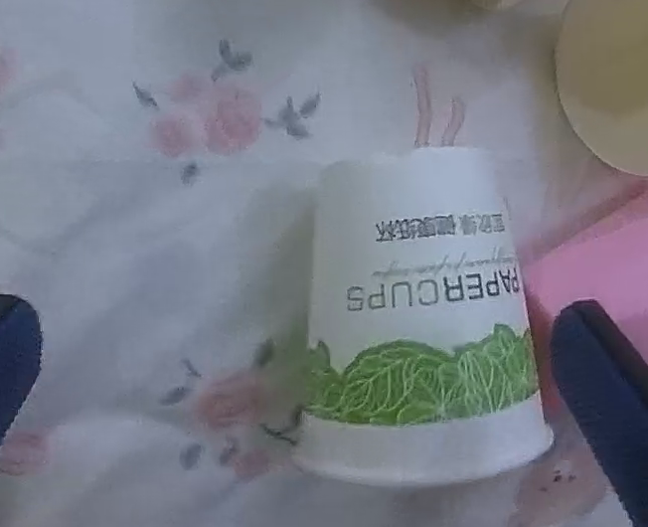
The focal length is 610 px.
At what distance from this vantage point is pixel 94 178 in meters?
0.173

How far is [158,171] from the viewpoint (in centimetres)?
17.8

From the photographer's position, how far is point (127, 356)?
0.589 ft

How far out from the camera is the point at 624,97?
185mm

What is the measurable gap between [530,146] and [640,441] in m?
0.142

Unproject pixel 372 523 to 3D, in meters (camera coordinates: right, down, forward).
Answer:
(0.017, 0.091, 0.198)

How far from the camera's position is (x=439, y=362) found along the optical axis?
140mm

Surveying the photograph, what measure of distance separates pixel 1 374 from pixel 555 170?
0.185 m

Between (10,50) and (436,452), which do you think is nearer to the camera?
(436,452)

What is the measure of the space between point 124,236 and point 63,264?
2.1cm

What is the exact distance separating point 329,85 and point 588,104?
0.310 ft

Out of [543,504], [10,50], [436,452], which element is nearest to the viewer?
[436,452]

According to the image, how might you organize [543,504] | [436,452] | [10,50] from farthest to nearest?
[543,504], [10,50], [436,452]

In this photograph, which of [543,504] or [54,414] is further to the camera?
[543,504]

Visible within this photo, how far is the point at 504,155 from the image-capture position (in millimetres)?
202

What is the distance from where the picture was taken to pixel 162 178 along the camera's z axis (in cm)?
17.8

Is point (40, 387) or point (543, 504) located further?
point (543, 504)

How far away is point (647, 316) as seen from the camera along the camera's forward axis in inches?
6.34

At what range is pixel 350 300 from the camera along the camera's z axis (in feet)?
0.489

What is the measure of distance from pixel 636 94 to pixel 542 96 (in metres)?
0.036

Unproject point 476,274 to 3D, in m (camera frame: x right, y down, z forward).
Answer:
(0.037, 0.004, 0.145)

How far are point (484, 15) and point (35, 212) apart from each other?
0.537ft

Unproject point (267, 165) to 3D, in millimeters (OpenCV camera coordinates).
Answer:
(-17, -30, 186)
